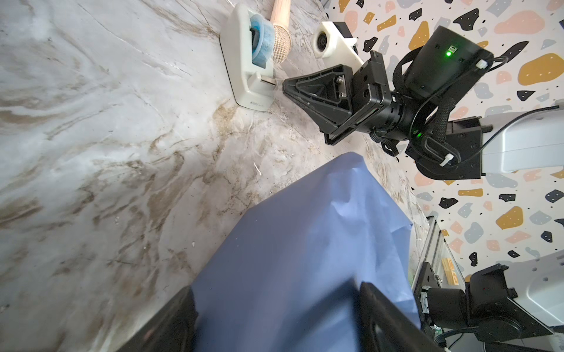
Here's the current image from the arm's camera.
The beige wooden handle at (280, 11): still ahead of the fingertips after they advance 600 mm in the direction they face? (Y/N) N
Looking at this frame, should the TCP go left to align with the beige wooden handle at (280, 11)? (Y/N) N
